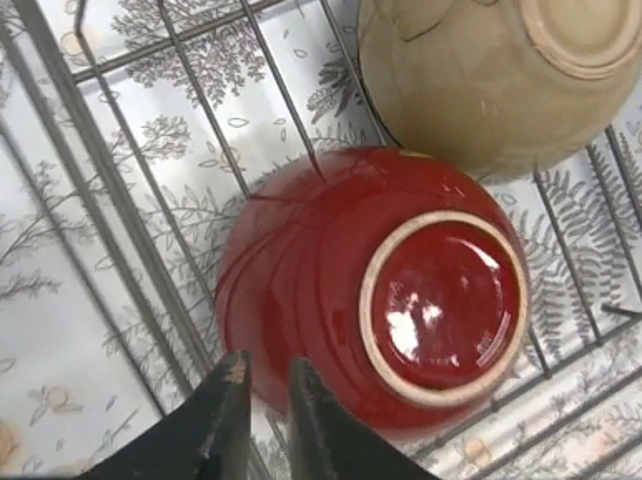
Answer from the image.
Seen from the camera, pixel [599, 406] lies further off than pixel [14, 5] by about 10 cm.
Seen from the camera, of pixel [165, 470] and pixel [19, 55] the further one is pixel [19, 55].
Between pixel [582, 70] and pixel [524, 409], the object deeper in the scene is pixel [524, 409].
Pixel [496, 123] appears at a camera distance of 24 cm.
The Euclidean distance from pixel [582, 70] to pixel [19, 55] measures 20 cm.
